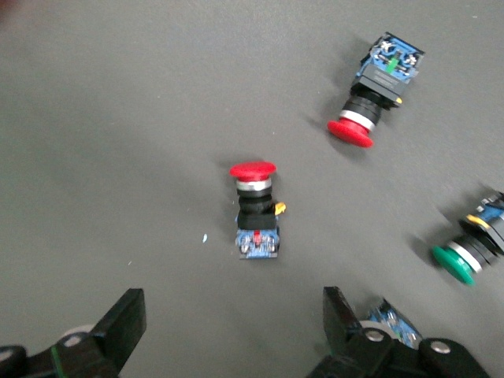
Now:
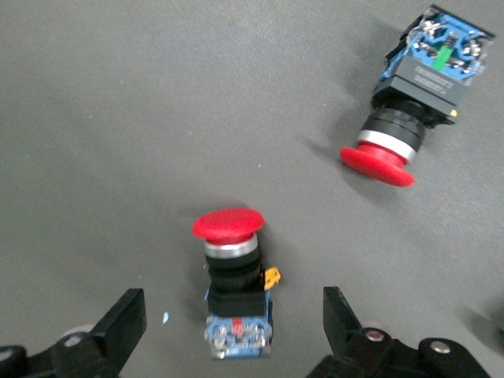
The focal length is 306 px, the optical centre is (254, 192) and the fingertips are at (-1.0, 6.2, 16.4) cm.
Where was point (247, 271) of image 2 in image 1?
[264, 200]
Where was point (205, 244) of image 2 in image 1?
[237, 182]
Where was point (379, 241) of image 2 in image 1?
[352, 186]
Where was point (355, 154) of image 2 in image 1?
[337, 126]
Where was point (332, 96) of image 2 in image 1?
[324, 87]
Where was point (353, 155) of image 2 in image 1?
[336, 126]
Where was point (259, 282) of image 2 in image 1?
[271, 208]
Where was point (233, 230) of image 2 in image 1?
[256, 172]
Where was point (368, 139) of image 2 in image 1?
[345, 116]
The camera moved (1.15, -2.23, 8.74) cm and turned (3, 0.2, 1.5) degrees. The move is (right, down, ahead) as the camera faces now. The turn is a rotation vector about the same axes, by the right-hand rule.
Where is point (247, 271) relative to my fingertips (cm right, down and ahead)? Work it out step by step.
In image 1: (264, 200)
Lens distortion: small
With the camera's turn undone = (264, 200) rotated by (-3, -0.2, -1.5) degrees = (263, 216)
Parallax in y = 216 - 271 = -55 px
Pixels from centre = 216 - 192 = 24 px
Depth = (focal length × move down - pixels from centre × move ahead) / parallax = (306 × (-2.23) - 24 × 8.74) / (-55) = (-682.38 - 209.76) / (-55) = -892.14 / (-55) = 16.2 cm
Right of the camera = (x - centre x) × depth / focal length = (247 - 254) × 16.2 / 306 = -0.4 cm
Down from the camera = (y - centre y) × depth / focal length = (271 - 192) × 16.2 / 306 = 4.2 cm
From the fingertips = (right, down, depth) - fingertips = (-0.4, 4.2, 16.2) - (-1.0, 6.2, 16.4) = (0.6, -2.0, -0.2) cm
Between the fingers? no
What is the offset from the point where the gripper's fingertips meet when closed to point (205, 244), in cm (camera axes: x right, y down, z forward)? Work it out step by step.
In image 1: (237, 182)
Lens distortion: small
With the camera's turn undone = (237, 182) rotated by (-3, -0.2, -1.5) degrees = (236, 198)
Parallax in y = 198 - 244 = -46 px
Pixels from centre = 198 - 192 = 6 px
Depth = (focal length × move down - pixels from centre × move ahead) / parallax = (306 × (-2.23) - 6 × 8.74) / (-46) = (-682.38 - 52.44) / (-46) = -734.82 / (-46) = 16.0 cm
Right of the camera = (x - centre x) × depth / focal length = (205 - 254) × 16.0 / 306 = -2.6 cm
Down from the camera = (y - centre y) × depth / focal length = (244 - 192) × 16.0 / 306 = 2.7 cm
From the fingertips = (right, down, depth) - fingertips = (-2.6, 2.7, 16.0) - (-1.0, 6.2, 16.4) = (-1.6, -3.5, -0.4) cm
Between the fingers? no
